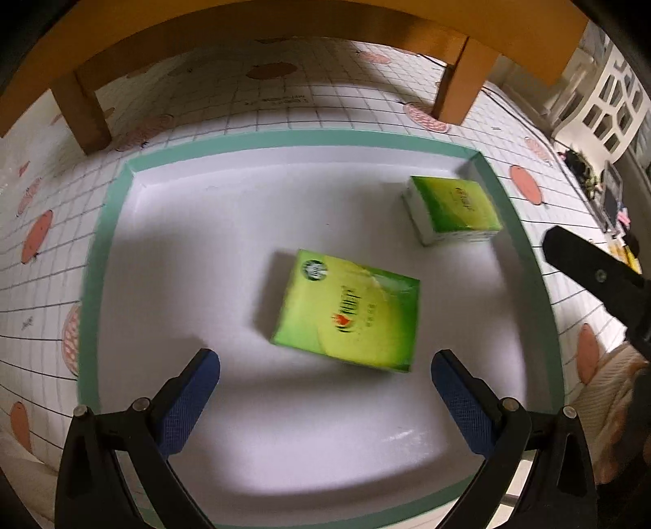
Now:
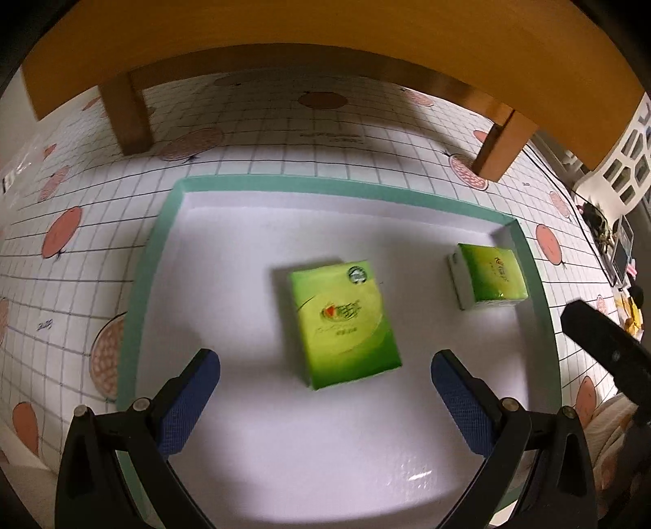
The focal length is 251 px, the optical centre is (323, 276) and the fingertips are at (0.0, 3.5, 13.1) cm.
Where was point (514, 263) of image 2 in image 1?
[481, 193]
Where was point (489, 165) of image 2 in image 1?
[448, 107]
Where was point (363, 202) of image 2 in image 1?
[303, 150]
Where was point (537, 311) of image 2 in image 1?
[519, 247]
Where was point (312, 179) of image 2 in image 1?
[252, 135]
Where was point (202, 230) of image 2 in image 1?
[151, 205]
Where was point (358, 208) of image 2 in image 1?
[299, 156]
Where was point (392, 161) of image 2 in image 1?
[339, 113]
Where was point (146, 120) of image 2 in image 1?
[101, 119]
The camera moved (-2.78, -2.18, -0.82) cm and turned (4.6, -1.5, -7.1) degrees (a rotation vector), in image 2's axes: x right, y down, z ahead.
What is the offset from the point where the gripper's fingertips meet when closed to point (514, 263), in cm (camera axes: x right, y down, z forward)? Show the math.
Same point in image 1: (481, 193)
Lens distortion: too large to triangulate
Depth ≈ 15.2 cm
Right of the camera ≈ 14.7 cm
Down from the camera ≈ -1.1 cm
From the fingertips = (right, down, depth) − fingertips = (14.7, -1.1, 15.2) − (0.0, 3.5, 13.1) = (14.7, -4.6, 2.1) cm
Between the fingers? no
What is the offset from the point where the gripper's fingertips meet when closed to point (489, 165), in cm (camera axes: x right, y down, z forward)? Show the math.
Same point in image 1: (448, 107)
Lens distortion: too large to triangulate
Depth ≈ 21.7 cm
Right of the camera ≈ 18.8 cm
Down from the camera ≈ -12.6 cm
From the fingertips = (right, down, depth) − fingertips = (18.8, -12.6, 21.7) − (0.0, 3.5, 13.1) = (18.8, -16.1, 8.6) cm
Between the fingers? no
